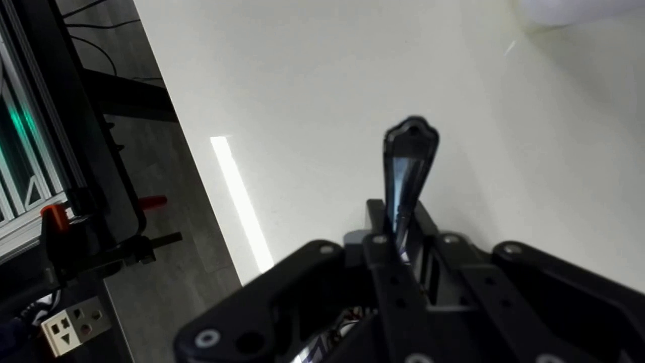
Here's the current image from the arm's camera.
[request] Give me the direct distance from the handle @ 411,139 to point 391,18.
[reply] 18.9 cm
[request] how far the white counter @ 302,91 from point 53,101
[reply] 39.6 cm
[request] Which of the handle @ 411,139 or the white counter @ 302,91 is the shorter distance from the camera?
[reply] the handle
[request] Could you estimate how far point 10,218 is from the camera?
[reply] 50.5 cm
[request] Say the depth of point 430,228.
[reply] 14.0 cm
